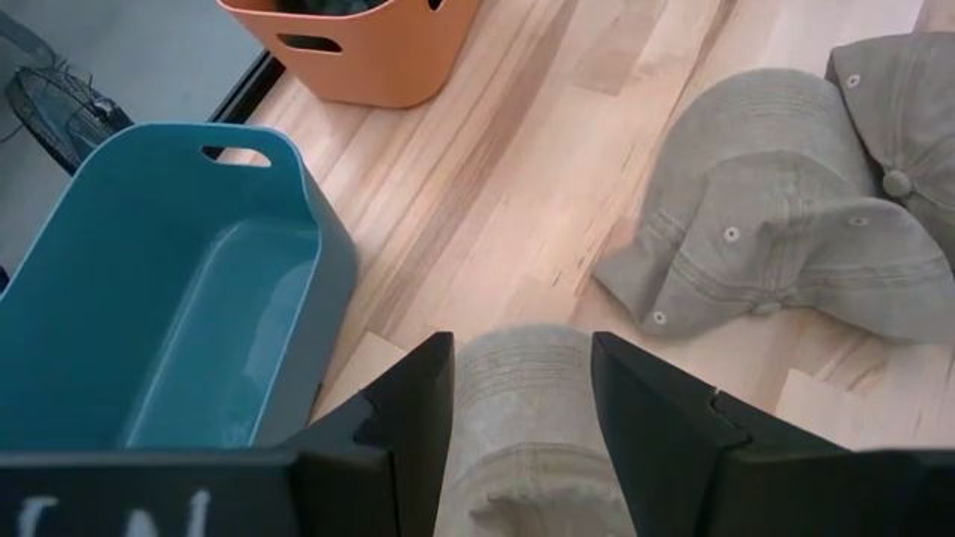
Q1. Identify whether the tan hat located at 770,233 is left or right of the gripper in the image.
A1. right

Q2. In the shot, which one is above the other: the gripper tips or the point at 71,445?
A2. In the shot, the gripper tips are above the point at 71,445.

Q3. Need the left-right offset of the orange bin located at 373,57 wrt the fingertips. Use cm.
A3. About 9.5 cm left.

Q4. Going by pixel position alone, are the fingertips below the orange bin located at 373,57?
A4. Yes.

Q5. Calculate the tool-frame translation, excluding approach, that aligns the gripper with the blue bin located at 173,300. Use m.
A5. You'd move 0.273 m left and 0.105 m down.

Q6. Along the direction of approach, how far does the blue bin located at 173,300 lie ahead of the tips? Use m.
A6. 0.278 m from the fingertips.

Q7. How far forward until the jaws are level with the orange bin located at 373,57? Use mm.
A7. 312 mm or so.

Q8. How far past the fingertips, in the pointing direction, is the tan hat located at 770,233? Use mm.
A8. Roughly 163 mm.

